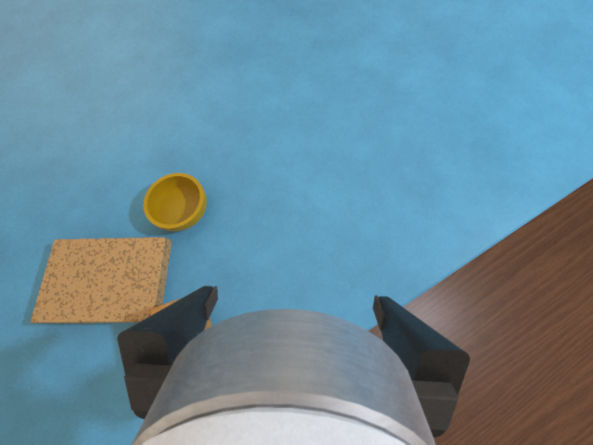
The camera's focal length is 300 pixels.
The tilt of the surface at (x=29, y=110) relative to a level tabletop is 0 deg.
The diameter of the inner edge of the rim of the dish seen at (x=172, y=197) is 5 cm.
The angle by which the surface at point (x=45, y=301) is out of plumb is 90 deg.
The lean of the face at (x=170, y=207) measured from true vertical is 90 deg.
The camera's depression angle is 69 deg.
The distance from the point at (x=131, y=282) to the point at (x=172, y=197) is 9 cm.
